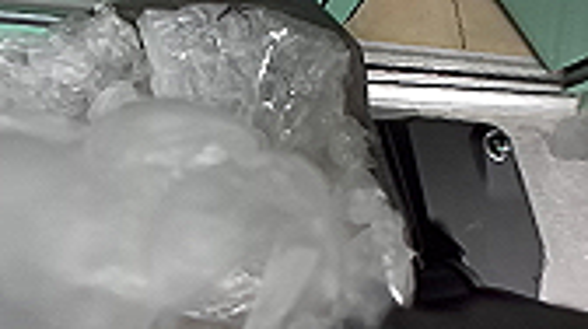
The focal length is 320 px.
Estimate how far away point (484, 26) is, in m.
1.060
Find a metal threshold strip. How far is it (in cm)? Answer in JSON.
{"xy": [425, 78], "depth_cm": 92.9}
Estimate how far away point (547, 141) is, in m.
1.084
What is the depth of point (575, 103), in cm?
113.7
